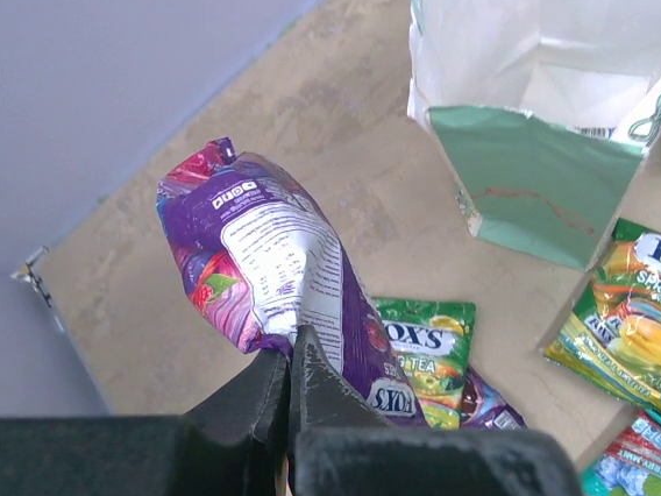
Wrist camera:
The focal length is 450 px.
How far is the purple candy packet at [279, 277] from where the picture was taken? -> 13.7 centimeters.
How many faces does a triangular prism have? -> A triangular prism has five faces.
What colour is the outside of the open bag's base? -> Pale green.
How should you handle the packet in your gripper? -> Grip gently, without tearing it.
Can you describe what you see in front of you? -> My dark gripper is holding a shiny packet above a beige surface, with more colourful packets and an open paper bag nearby.
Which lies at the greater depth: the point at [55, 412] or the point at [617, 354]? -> The point at [55, 412].
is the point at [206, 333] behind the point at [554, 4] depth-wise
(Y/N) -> Y.
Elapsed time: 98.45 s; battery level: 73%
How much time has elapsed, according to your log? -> The elapsed time is 98.45 s.
